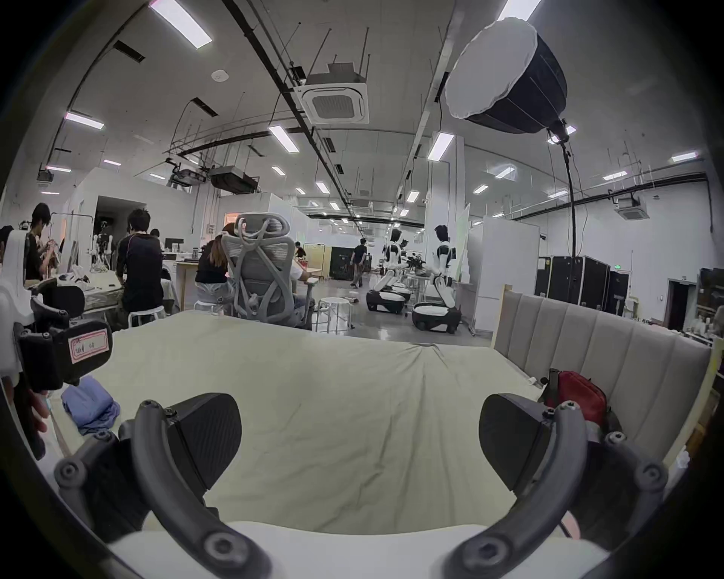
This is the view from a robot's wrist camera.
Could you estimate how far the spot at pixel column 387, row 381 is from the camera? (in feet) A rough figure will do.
2

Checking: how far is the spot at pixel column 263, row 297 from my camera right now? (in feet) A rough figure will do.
4

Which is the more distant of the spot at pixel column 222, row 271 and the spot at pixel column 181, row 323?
spot at pixel column 222, row 271

